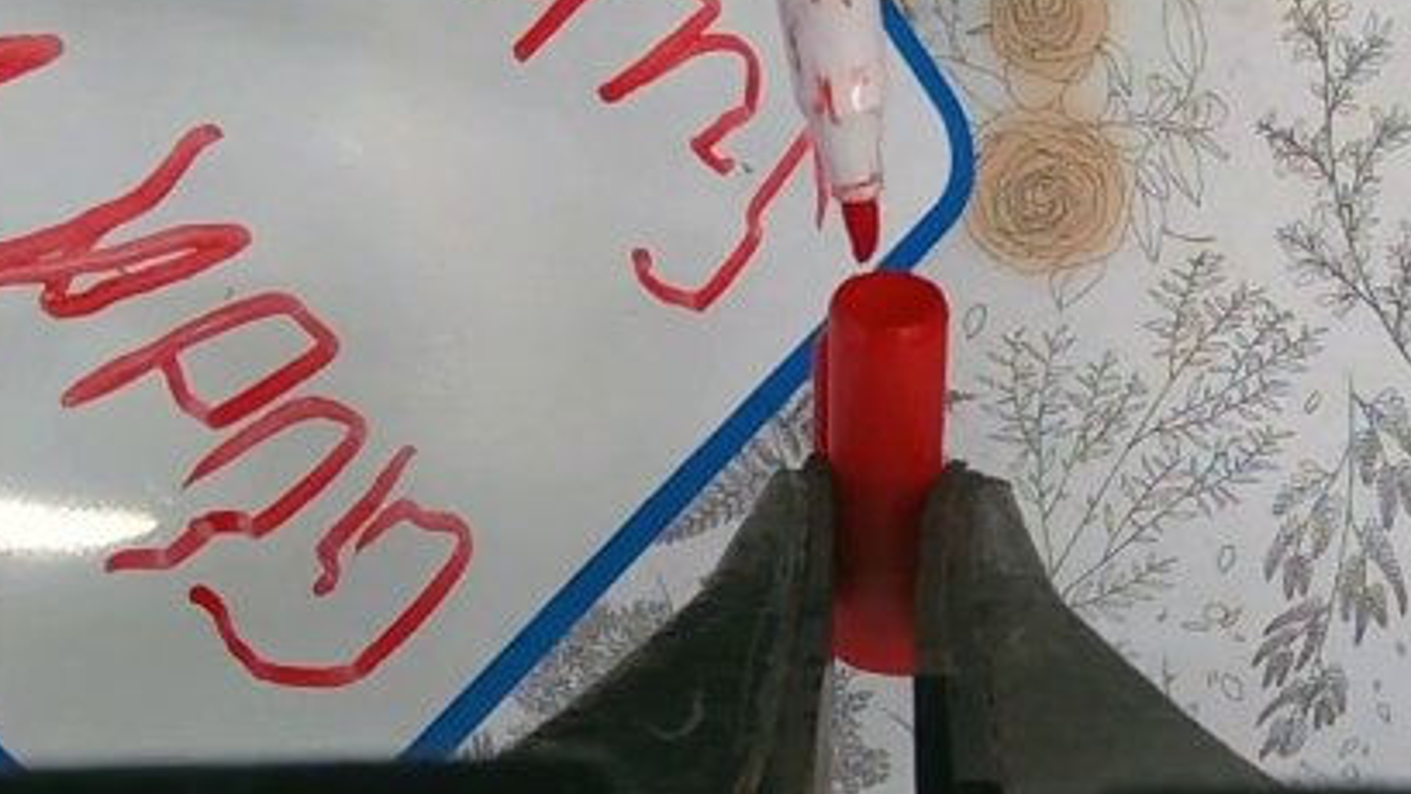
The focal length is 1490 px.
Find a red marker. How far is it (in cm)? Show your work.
Location: (877, 360)
Endpoints: (881, 274), (881, 671)
Apparent size = 671 - 274 = 397 px
Actual size ≈ 3.5 cm
Depth = focal length · actual size / apparent size = 1490 · 3.5 / 397 = 13.1 cm
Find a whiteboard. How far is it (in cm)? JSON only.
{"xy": [136, 201], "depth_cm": 22.1}
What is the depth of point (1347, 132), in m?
0.337
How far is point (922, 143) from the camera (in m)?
0.315
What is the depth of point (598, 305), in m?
0.266
